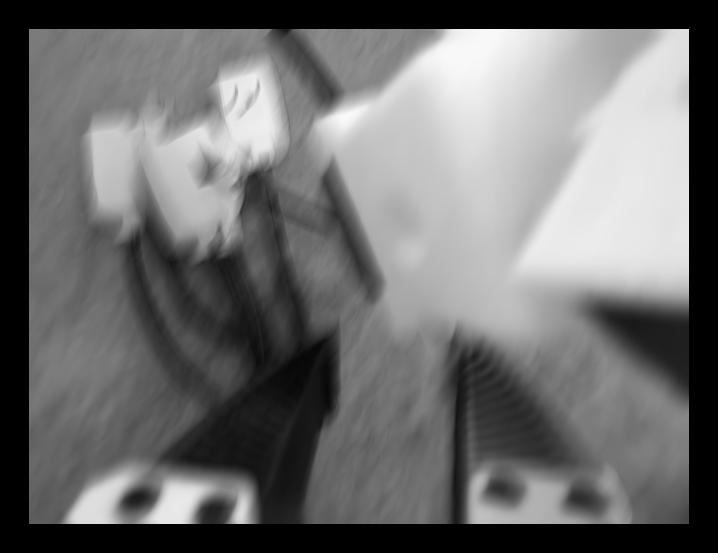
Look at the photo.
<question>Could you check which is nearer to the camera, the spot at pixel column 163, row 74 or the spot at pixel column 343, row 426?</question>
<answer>the spot at pixel column 343, row 426</answer>
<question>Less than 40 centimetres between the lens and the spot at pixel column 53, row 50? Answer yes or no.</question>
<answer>yes</answer>
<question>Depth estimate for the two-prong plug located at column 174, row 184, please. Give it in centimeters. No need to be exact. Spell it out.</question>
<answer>twenty-one centimetres</answer>
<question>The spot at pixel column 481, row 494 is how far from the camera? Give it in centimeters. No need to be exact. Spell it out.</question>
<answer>seven centimetres</answer>
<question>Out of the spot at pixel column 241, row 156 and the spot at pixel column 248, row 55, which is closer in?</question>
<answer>the spot at pixel column 241, row 156</answer>
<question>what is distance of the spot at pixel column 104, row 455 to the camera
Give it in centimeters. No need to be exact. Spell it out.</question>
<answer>twenty-one centimetres</answer>
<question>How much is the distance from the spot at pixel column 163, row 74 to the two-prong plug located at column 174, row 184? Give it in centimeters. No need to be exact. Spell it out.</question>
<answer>ten centimetres</answer>
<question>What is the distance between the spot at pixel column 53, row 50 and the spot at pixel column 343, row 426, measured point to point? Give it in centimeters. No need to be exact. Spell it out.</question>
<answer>twenty-nine centimetres</answer>
